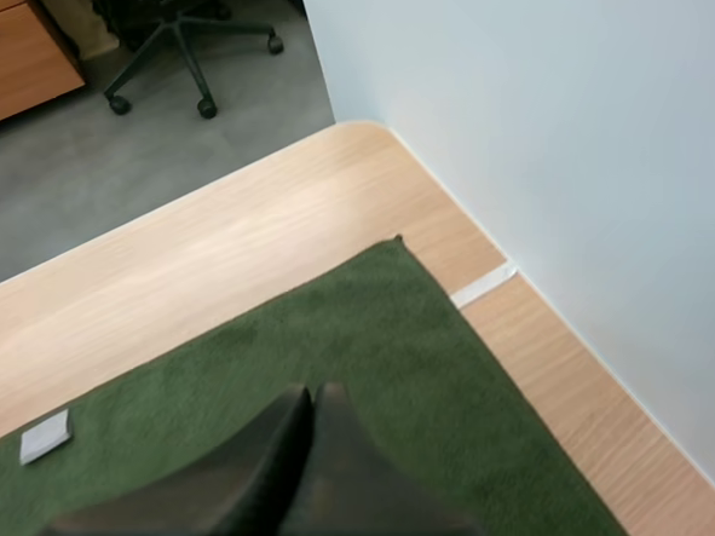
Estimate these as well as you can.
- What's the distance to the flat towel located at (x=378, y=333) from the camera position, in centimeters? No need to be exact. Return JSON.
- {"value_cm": 32}
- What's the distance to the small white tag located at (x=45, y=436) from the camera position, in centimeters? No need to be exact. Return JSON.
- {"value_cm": 32}
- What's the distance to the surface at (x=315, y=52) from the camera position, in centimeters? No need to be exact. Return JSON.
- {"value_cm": 172}
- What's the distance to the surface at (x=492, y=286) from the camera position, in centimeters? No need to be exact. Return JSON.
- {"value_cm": 33}
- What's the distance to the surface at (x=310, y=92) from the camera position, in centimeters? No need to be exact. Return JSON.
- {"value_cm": 160}
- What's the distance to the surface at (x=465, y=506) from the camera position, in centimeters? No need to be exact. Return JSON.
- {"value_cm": 26}
